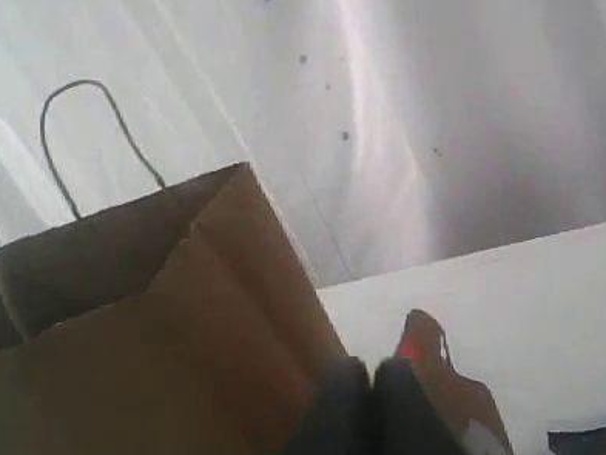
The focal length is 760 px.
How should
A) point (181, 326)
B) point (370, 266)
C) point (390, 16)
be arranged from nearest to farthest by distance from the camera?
point (181, 326), point (390, 16), point (370, 266)

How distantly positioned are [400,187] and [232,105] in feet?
0.742

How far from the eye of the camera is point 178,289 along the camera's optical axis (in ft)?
1.197

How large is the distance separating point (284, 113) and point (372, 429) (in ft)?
2.716

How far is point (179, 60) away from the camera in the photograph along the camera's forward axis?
2.994ft

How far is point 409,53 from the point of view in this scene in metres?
0.811

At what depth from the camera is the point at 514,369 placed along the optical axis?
61.7 cm

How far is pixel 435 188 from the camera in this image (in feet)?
2.917

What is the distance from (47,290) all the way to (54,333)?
197 millimetres

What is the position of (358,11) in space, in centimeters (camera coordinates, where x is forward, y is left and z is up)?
(80.5, -5.9, 23.0)

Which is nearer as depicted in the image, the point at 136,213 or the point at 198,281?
the point at 198,281

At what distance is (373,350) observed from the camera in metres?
0.744

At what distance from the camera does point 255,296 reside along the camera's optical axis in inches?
16.52

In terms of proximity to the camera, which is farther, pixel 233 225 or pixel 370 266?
pixel 370 266

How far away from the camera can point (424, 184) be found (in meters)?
0.892

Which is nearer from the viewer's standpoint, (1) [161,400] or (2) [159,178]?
(1) [161,400]

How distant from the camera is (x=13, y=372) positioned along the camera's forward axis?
0.361 m

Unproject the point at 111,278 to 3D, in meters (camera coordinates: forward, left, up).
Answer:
(0.522, 0.127, -0.034)

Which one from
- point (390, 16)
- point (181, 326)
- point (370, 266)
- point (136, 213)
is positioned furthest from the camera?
point (370, 266)

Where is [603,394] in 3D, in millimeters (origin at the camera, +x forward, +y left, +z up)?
(544, -219, -121)

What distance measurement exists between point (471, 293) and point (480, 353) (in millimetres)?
110

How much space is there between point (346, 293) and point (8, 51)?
52.8cm

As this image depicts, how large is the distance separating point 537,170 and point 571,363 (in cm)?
30.2
